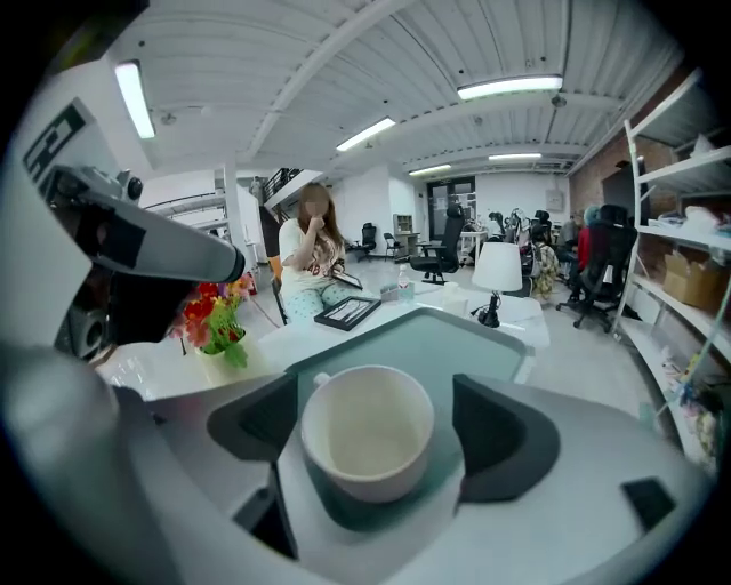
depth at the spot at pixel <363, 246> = 5.07 m
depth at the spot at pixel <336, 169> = 4.09 m
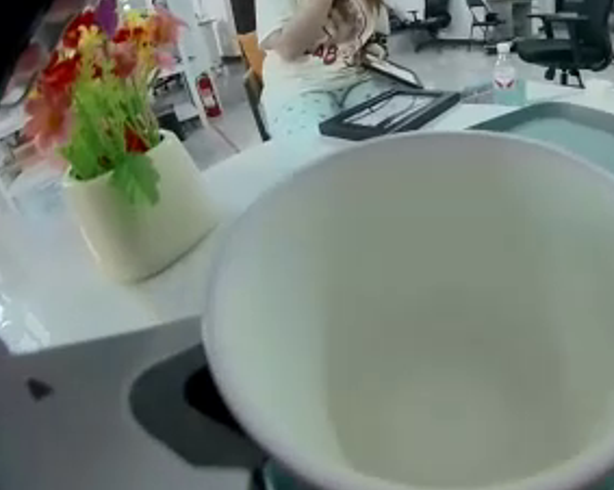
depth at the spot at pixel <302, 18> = 0.78 m
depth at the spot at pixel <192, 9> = 2.86 m
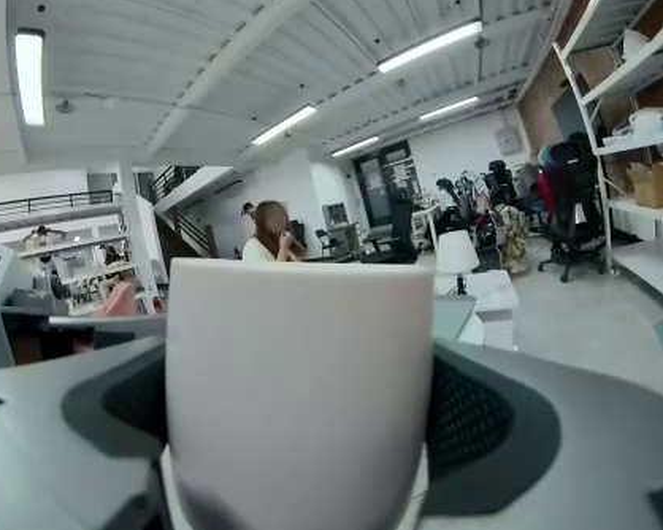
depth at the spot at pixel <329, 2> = 1.40 m
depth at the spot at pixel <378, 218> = 6.29 m
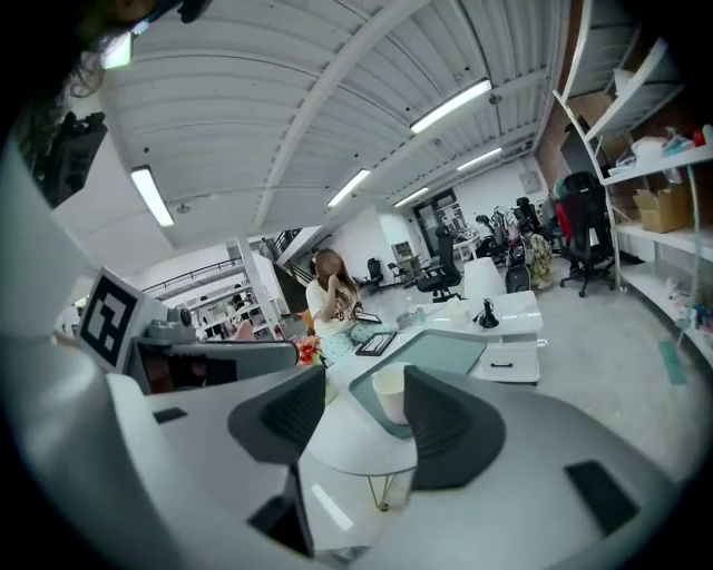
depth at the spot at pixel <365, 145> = 2.39 m
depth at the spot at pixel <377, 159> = 2.92 m
